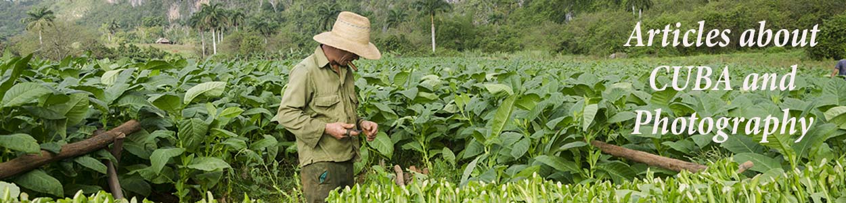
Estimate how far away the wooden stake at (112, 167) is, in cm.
255.9
